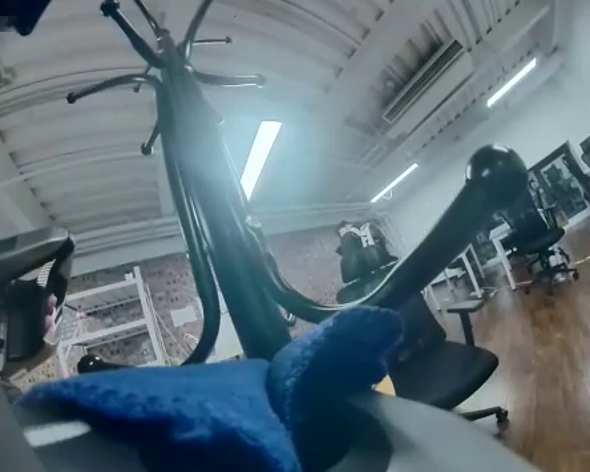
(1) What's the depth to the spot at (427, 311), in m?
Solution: ~1.047 metres
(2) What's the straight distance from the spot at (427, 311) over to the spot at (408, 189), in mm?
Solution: ~4425 millimetres
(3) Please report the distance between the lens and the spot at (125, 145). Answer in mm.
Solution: ~1556 millimetres
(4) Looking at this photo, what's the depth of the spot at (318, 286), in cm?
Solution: ~355.1 centimetres
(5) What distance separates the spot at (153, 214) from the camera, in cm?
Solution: ~255.4 centimetres
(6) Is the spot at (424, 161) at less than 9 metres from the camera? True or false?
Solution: true
